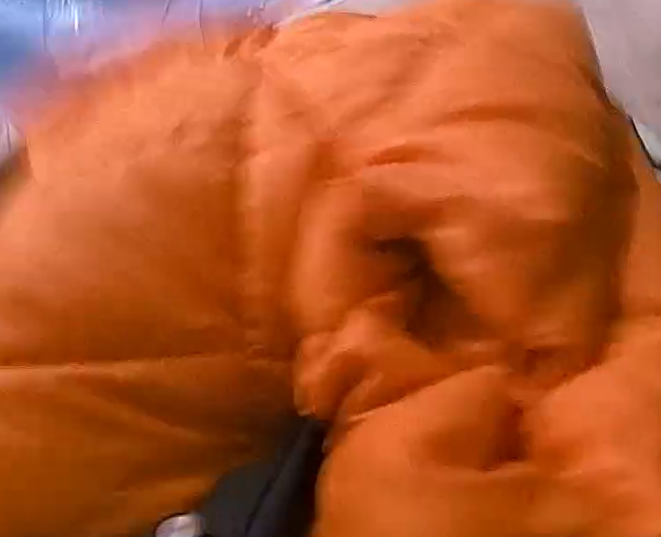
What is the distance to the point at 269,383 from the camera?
0.312 ft

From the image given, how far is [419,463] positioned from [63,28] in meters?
0.883

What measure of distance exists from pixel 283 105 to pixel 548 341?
0.075 metres

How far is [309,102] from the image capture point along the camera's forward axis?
0.369 ft

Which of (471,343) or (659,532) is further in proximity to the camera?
(471,343)

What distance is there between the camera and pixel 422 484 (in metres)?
0.062

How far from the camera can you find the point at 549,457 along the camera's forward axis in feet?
0.216

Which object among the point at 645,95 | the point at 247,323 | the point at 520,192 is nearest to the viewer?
the point at 520,192

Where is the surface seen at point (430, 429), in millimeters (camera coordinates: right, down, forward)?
(12, 20, 68)

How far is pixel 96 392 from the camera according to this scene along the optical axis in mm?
88

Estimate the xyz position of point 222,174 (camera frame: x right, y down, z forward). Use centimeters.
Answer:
(-2.2, -1.8, 10.9)

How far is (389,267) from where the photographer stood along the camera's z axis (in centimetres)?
8.5

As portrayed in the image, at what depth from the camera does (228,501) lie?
7.7 centimetres

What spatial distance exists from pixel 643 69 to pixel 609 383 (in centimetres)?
25.7

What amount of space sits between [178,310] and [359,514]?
0.158ft

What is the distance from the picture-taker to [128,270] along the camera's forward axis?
97 millimetres

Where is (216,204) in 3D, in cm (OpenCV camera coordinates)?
(-2.2, -1.2, 10.5)

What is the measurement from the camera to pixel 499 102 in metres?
0.084

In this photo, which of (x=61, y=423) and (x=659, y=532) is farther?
(x=61, y=423)

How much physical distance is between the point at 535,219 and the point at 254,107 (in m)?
0.073

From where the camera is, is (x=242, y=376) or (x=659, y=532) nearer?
(x=659, y=532)

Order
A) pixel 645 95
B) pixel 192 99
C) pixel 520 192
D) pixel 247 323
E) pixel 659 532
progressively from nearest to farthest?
pixel 659 532 < pixel 520 192 < pixel 247 323 < pixel 192 99 < pixel 645 95
